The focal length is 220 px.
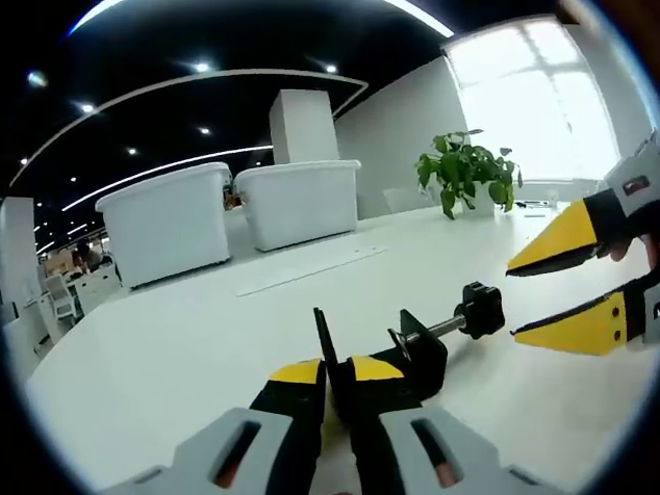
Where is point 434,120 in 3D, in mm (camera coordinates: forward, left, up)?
(2202, -1298, 1607)

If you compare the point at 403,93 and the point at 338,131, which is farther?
the point at 338,131

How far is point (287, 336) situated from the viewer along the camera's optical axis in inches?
7.30

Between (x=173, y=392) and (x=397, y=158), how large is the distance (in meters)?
3.38

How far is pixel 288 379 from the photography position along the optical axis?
76 millimetres

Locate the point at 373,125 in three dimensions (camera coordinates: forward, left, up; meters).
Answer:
(3.207, -0.702, 2.030)

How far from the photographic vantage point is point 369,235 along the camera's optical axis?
61.0 centimetres

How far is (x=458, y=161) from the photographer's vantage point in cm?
61.7

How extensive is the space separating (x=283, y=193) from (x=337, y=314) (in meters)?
0.48

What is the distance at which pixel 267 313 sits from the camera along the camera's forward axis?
9.28 inches

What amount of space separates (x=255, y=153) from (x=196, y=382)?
16.846 feet

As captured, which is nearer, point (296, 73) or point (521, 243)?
point (521, 243)

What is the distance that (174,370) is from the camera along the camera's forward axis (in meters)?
0.13

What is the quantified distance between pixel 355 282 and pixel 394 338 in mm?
188

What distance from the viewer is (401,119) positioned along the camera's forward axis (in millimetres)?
2667

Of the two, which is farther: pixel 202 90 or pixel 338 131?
pixel 338 131

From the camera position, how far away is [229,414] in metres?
0.05

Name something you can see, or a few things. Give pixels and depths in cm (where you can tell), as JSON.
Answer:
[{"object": "thin bright threaded screw", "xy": [438, 330], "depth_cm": 10.2}, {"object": "long pale strip", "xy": [308, 270], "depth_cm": 37.3}, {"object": "fixed fixture", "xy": [412, 357], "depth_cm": 9.3}, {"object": "bright window", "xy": [516, 102]}, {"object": "smooth white desktop", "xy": [162, 352], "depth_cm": 16.0}, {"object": "leafy green potted plant", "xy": [464, 170], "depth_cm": 62.3}]
